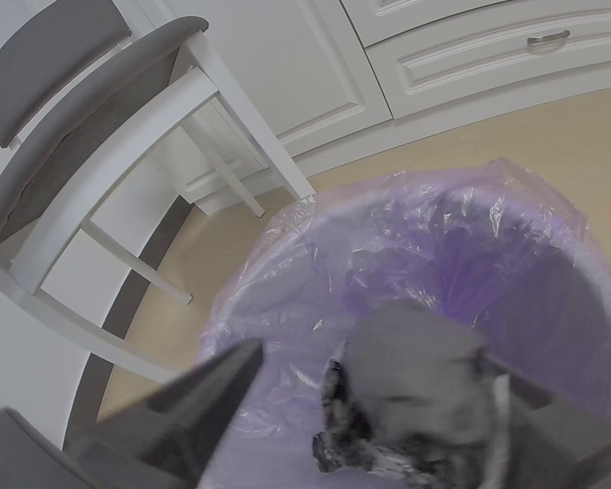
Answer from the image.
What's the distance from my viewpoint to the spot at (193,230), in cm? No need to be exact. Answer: 98 centimetres
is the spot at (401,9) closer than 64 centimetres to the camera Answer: yes
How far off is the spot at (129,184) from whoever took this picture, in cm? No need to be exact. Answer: 92 centimetres
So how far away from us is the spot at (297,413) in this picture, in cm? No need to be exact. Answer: 17 centimetres
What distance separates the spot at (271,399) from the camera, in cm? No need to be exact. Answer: 17 centimetres
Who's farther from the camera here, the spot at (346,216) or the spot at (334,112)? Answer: the spot at (334,112)
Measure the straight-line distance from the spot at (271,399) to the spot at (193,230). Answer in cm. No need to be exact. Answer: 94 centimetres
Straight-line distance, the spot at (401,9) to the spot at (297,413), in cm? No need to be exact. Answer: 61 centimetres
